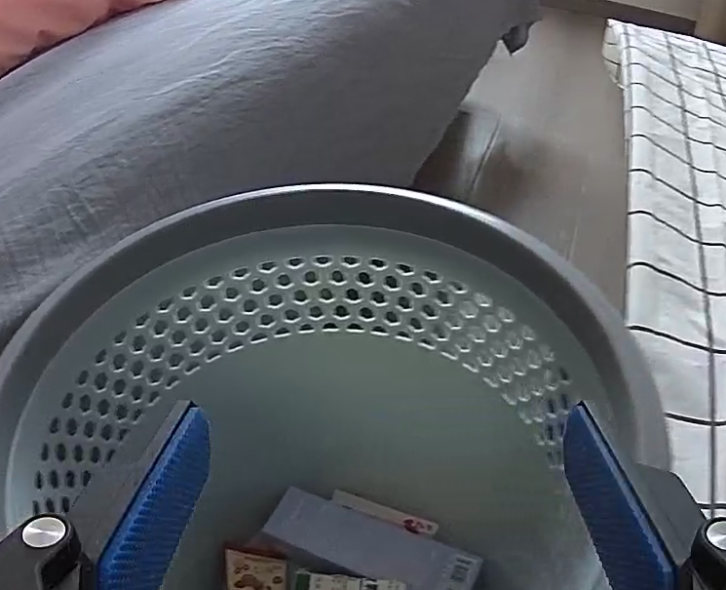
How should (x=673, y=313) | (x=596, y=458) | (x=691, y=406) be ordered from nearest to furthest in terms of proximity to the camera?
(x=596, y=458) < (x=691, y=406) < (x=673, y=313)

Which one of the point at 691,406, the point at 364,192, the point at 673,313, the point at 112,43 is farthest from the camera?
the point at 112,43

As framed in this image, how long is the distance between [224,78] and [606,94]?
4.181 feet

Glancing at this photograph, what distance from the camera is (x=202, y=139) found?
372mm

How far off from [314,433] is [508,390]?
0.147 m

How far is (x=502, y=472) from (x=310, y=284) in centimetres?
15.1

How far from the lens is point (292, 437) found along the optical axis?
389 millimetres

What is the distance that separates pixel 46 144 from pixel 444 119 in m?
0.594

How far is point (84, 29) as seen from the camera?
42.2 centimetres

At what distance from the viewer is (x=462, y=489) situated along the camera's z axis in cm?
37.6

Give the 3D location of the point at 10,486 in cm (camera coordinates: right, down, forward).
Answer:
(-13.8, 7.6, 19.8)

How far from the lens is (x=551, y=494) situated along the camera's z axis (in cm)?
27.4

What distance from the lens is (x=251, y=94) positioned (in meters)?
0.411

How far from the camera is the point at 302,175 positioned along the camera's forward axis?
18.33 inches

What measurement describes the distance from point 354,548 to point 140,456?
1.070 ft

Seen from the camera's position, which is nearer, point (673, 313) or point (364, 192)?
point (673, 313)

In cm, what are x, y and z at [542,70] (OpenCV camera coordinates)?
(47.7, -59.7, 147.4)

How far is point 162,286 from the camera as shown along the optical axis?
28.9cm

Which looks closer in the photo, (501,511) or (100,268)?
(100,268)

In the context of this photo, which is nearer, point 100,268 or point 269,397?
point 100,268

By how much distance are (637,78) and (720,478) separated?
0.314 metres

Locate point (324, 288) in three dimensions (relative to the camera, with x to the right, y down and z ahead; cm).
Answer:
(-2.1, -0.4, 32.7)

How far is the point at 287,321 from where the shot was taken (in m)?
0.336
